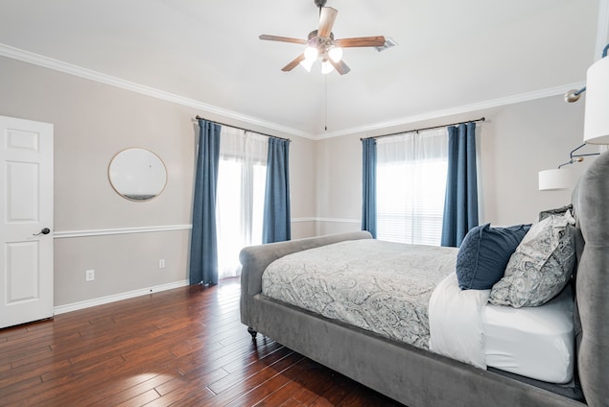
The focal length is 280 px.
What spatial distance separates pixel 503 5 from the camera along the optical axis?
282 cm

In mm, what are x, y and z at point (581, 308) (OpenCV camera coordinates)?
(1060, 402, 1059)

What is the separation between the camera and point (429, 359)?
1426 mm

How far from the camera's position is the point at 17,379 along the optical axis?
1.93m

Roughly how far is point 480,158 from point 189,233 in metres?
4.53

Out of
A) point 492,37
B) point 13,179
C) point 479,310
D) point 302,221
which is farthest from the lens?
point 302,221

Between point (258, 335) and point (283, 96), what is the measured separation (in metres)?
3.76

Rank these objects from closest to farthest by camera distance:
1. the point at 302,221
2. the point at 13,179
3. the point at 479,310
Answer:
the point at 479,310 < the point at 13,179 < the point at 302,221

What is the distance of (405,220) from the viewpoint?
483 cm

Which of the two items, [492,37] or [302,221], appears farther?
[302,221]

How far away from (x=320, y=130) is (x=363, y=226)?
2.29 metres

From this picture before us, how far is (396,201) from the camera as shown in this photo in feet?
16.2

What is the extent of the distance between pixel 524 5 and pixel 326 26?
85.1 inches

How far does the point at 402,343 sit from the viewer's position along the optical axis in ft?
5.07

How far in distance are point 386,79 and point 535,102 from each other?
2.02 metres

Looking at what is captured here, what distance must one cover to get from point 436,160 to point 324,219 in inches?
101

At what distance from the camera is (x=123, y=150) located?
137 inches

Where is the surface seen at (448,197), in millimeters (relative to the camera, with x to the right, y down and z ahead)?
(2215, -95, 4253)

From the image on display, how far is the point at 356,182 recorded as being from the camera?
554 cm

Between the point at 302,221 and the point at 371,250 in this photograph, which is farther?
the point at 302,221

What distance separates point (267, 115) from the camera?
5.06m

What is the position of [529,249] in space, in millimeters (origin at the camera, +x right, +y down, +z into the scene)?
(1071, 217, 1314)

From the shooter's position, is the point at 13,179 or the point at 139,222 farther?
the point at 139,222
